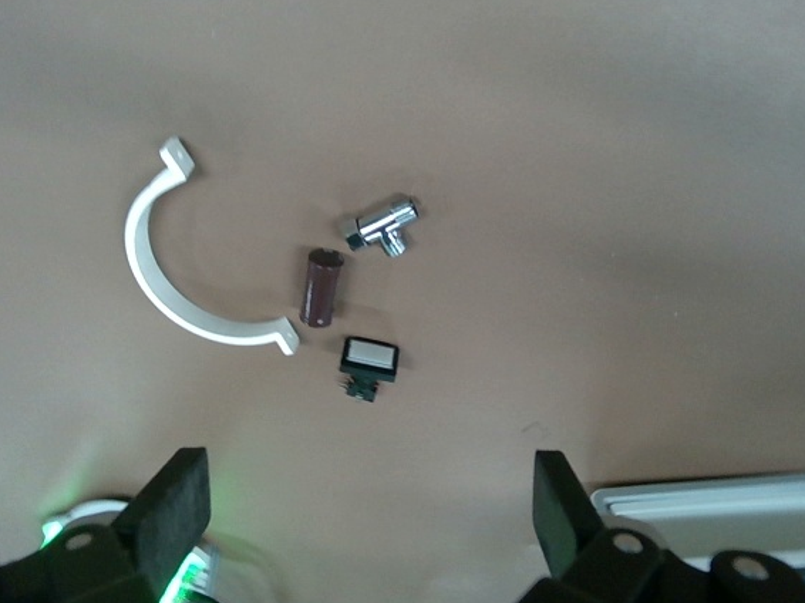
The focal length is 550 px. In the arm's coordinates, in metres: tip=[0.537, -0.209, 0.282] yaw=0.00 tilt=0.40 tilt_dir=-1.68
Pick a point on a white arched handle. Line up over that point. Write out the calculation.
White arched handle: pixel (204, 323)
Spot straight below the gripper: (407, 175)
Gap right in the picture ≈ -0.179 m
Gap up in the picture ≈ -0.131 m
Picture right, in the arm's axes = (cos(yaw), sin(yaw)) = (cos(0.00), sin(0.00)) = (1.000, 0.000)
Picture up, in the arm's axes = (-sin(yaw), cos(yaw)) = (0.000, 1.000)
Move = gap right × picture right + gap up × picture up = -0.179 × (1.000, 0.000) + (-0.131) × (0.000, 1.000) = (-0.179, -0.131) m
New position = tip + move = (0.537, -0.209) + (-0.179, -0.131) = (0.358, -0.340) m
Length of the move = √((-0.179)² + (-0.131)²) = 0.222 m
Lined up to begin with (within 0.02 m)? 0.222 ≥ 0.02, so no
